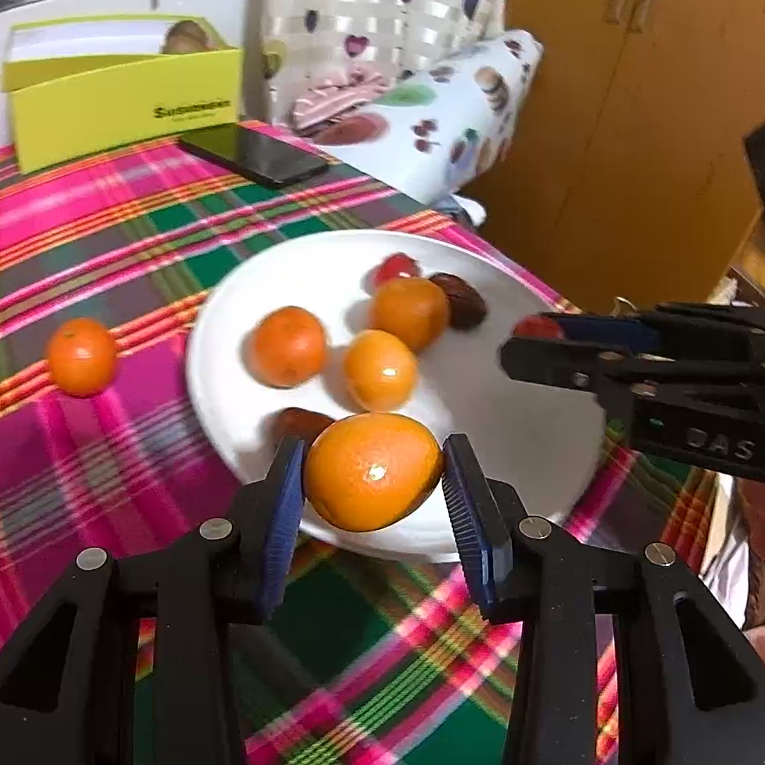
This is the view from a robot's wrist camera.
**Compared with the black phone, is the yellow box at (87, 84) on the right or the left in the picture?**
left

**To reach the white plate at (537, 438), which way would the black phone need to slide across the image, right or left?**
right

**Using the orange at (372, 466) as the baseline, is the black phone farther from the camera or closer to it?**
farther

